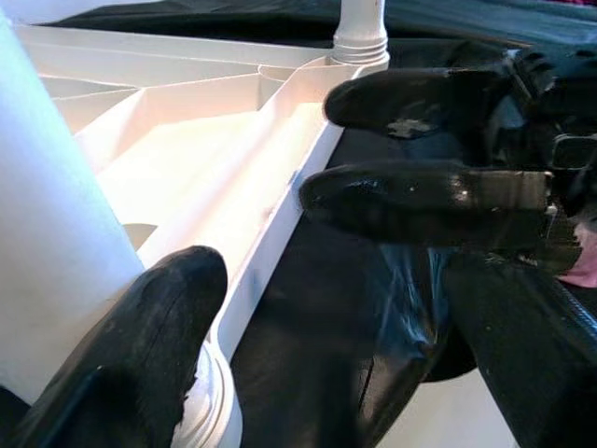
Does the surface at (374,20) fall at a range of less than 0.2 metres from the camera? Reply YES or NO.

NO

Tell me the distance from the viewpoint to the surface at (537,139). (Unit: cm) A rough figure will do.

12 centimetres

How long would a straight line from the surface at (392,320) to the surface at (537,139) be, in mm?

104 millimetres

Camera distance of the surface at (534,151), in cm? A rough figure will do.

12 centimetres

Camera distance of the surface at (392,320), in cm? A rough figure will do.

18 centimetres

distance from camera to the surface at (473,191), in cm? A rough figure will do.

11 centimetres

